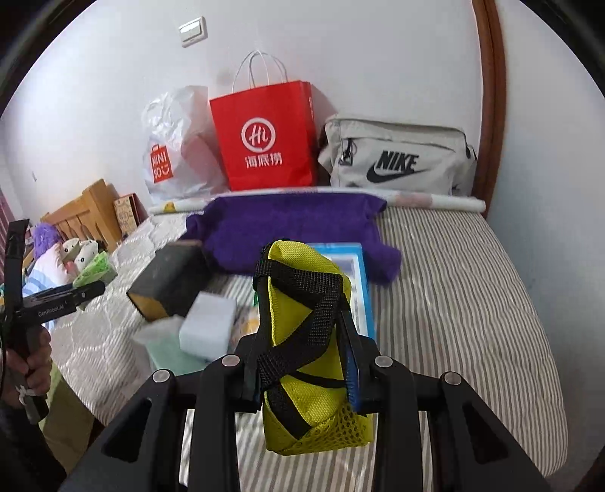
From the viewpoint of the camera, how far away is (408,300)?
27.8 cm

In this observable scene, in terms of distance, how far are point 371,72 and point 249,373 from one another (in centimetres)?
63.7

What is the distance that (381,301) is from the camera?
0.281m

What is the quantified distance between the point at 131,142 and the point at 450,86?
3.479ft

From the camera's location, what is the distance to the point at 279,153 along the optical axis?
1.650ft

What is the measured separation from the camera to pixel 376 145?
437 mm

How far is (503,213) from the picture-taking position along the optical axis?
46.2 centimetres

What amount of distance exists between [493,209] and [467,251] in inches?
13.44

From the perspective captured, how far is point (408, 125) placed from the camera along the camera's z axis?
1.364 feet

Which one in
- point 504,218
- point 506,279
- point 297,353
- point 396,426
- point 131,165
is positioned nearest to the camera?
point 396,426

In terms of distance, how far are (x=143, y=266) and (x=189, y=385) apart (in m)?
0.441

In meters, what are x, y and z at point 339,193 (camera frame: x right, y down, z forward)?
(0.064, -0.128, 0.456)

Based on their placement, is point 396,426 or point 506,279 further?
point 506,279

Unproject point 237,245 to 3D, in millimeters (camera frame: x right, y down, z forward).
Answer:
(-124, -21, 398)

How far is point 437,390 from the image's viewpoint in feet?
0.205

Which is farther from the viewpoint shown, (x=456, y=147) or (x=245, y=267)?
(x=456, y=147)

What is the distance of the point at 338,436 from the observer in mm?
76

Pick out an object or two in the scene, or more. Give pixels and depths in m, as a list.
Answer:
- yellow pouch (303, 341): 0.094 m
